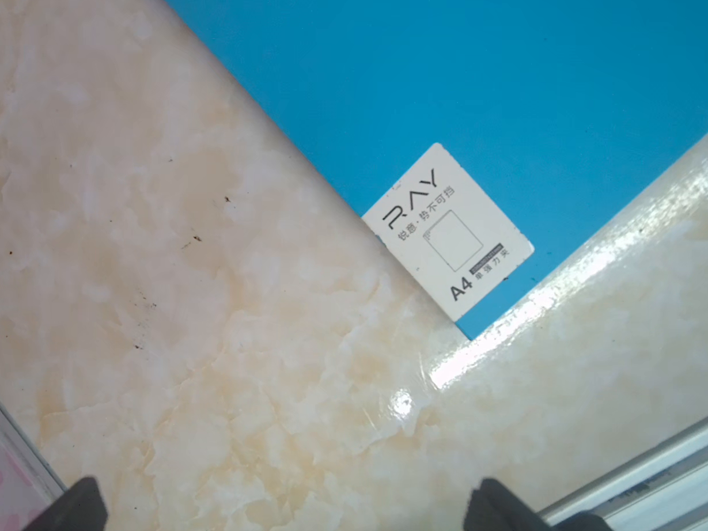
**Question:** Compute the depth of the folder at pixel column 495, row 54 in camera coordinates.
a) 5.0 in
b) 9.3 in
**Answer:** b) 9.3 in

**Question:** What distance is there between the folder at pixel column 495, row 54 and the surface at column 689, row 445?
a) 5.5 in
b) 9.7 in
**Answer:** b) 9.7 in

**Question:** Is the surface at column 30, row 516 set back farther from the camera than the surface at column 346, row 257?
a) Yes
b) No
**Answer:** a) Yes

**Question:** Which of the surface at column 354, row 428 and the surface at column 415, row 62 is the camera farther from?
a) the surface at column 354, row 428
b) the surface at column 415, row 62
**Answer:** a) the surface at column 354, row 428

**Question:** So how far away from us is the surface at column 296, row 51 in this picture?
a) 4.6 in
b) 18.4 in
c) 37.0 in
d) 9.2 in
**Answer:** d) 9.2 in

**Question:** What is the distance between the camera and the surface at column 139, row 203?
a) 10.2 in
b) 5.7 in
**Answer:** a) 10.2 in

**Question:** What's the distance to the surface at column 689, row 445 from the camera position?
a) 15.6 in
b) 10.6 in
**Answer:** b) 10.6 in

**Question:** How far is it from the surface at column 346, row 257 over to the surface at column 30, row 516?
a) 15.2 in
b) 8.7 in
c) 5.0 in
d) 26.7 in
**Answer:** a) 15.2 in

